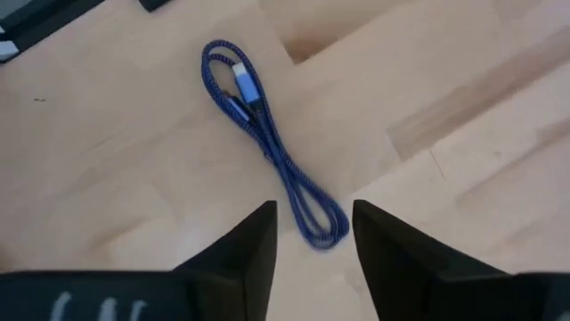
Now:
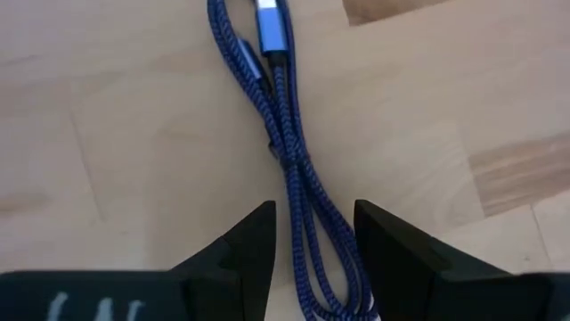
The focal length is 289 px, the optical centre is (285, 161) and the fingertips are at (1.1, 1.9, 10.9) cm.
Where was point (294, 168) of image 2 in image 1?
[282, 166]
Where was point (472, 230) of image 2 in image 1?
[395, 172]
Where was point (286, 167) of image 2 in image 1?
[277, 165]
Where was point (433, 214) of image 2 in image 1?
[369, 169]
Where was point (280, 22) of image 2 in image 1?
[252, 82]
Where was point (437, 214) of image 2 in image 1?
[372, 169]
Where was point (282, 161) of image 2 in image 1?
[274, 163]
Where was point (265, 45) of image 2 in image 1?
[247, 99]
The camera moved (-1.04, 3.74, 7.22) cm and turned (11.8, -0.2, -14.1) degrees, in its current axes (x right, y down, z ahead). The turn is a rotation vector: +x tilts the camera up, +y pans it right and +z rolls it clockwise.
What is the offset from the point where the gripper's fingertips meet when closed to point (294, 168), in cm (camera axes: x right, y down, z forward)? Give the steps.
Match in image 1: (282, 166)
Lens distortion: small
With the camera's turn undone = (282, 166) rotated by (-11.8, 0.2, 14.1) degrees = (274, 225)
Disparity in y = 225 − 168 = 57 px
Pixels from centre = 225 − 161 = 64 px
Depth = (focal length × move down − pixels from centre × move ahead) ÷ disparity = (289 × 3.74 − 64 × 7.22) ÷ 57 = (1080.86 − 462.08) ÷ 57 = 618.78 ÷ 57 = 10.9 cm
Right of the camera = (x − centre x) × depth ÷ focal length = (294 − 285) × 10.9 ÷ 289 = 0.3 cm
Down from the camera = (y − centre y) × depth ÷ focal length = (168 − 161) × 10.9 ÷ 289 = 0.3 cm
Offset = (right, down, depth) − fingertips = (0.3, 0.3, 10.9) − (1.1, 1.9, 10.9) = (-0.8, -1.6, 0.0) cm
Between the fingers? maybe
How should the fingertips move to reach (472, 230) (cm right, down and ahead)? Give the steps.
Match in image 1: (395, 172)
Lens distortion: small
With the camera's turn undone = (395, 172) rotated by (-11.8, 0.2, 14.1) degrees = (387, 261)
Disparity in x = 387 − 472 = -85 px
Pixels from centre = 387 − 285 = 102 px
Depth = (focal length × move right − pixels from centre × move ahead) ÷ disparity = (289 × (-1.04) − 102 × 7.22) ÷ (-85) = (-300.56 − 736.44) ÷ (-85) = -1037 ÷ (-85) = 12.2 cm
Right of the camera = (x − centre x) × depth ÷ focal length = (472 − 285) × 12.2 ÷ 289 = 7.9 cm
Down from the camera = (y − centre y) × depth ÷ focal length = (230 − 161) × 12.2 ÷ 289 = 2.9 cm
Offset = (right, down, depth) − fingertips = (7.9, 2.9, 12.2) − (1.1, 1.9, 10.9) = (6.8, 1.0, 1.3) cm
Between the fingers? no
